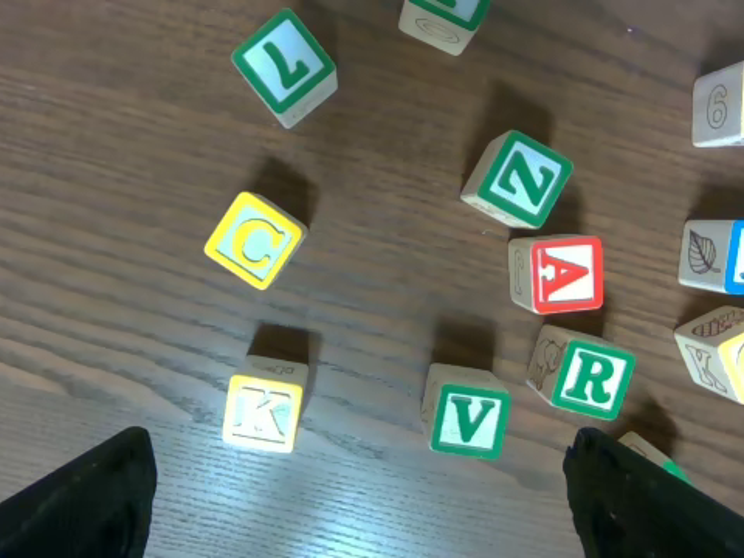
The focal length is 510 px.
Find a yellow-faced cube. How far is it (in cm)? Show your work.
Position in the image: (258, 234)
Opposite edges: (232, 272), (276, 208)
Span in the image = sqrt((276 - 232)^2 + (272 - 208)^2) = 78 px
Actual span ≈ 3.1 cm
Distance from the camera = focal length * actual span / span in the image = 510 * 3.1 / 78 = 20.3 cm
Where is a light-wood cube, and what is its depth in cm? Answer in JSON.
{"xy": [733, 343], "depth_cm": 20.8}
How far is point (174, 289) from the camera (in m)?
0.23
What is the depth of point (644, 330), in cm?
23.7
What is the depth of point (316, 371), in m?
0.24
